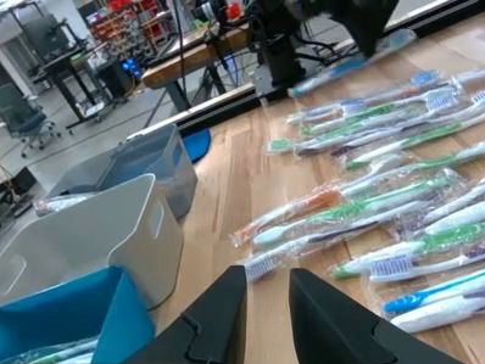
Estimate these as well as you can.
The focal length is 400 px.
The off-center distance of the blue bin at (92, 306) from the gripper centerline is 14 centimetres to the left.
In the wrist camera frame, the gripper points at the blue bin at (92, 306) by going down.
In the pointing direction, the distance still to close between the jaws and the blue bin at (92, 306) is 22 centimetres.
